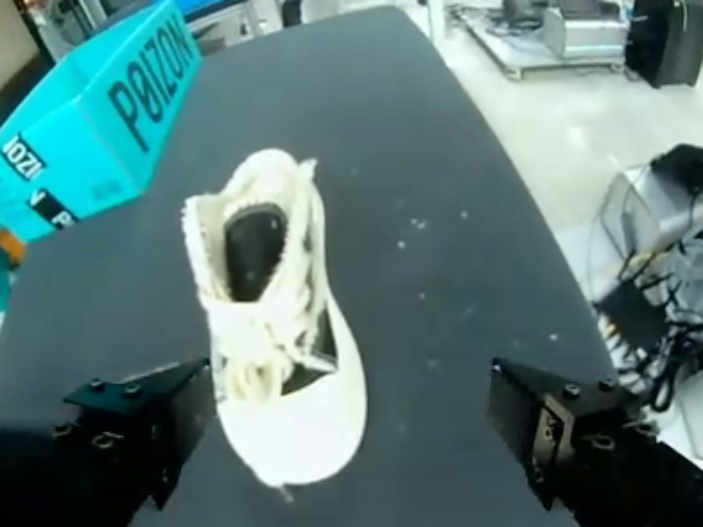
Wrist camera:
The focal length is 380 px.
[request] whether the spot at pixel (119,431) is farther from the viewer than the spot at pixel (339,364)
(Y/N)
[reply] N
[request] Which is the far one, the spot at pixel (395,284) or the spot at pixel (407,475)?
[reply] spot at pixel (395,284)
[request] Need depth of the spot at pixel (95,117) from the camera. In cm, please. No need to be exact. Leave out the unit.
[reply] 32
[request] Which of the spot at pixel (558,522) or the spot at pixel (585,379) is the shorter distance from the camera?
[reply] spot at pixel (558,522)
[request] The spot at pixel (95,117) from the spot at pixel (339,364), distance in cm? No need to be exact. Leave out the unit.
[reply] 37
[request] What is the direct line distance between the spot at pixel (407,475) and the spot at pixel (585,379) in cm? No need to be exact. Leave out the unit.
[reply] 13
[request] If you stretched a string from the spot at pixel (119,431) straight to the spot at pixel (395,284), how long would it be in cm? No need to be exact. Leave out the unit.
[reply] 24
